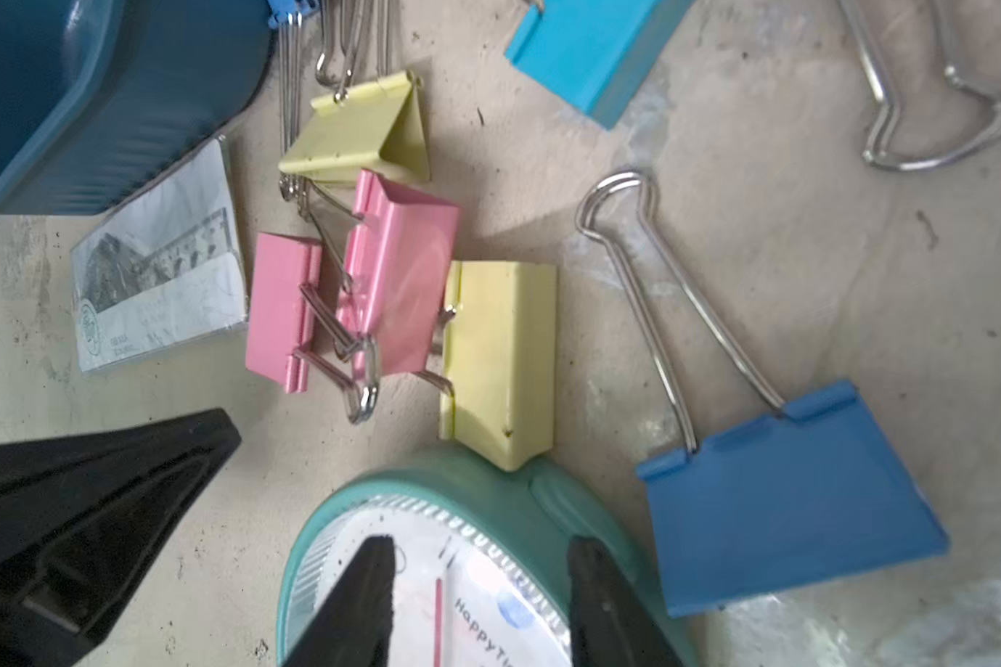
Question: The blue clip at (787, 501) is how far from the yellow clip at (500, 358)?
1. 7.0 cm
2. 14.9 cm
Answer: 1

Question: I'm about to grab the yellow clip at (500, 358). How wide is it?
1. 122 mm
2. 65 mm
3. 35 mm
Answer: 3

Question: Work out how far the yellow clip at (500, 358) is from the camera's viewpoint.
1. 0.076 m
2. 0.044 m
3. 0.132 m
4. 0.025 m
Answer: 3

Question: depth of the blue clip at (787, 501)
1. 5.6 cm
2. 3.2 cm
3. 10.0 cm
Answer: 3

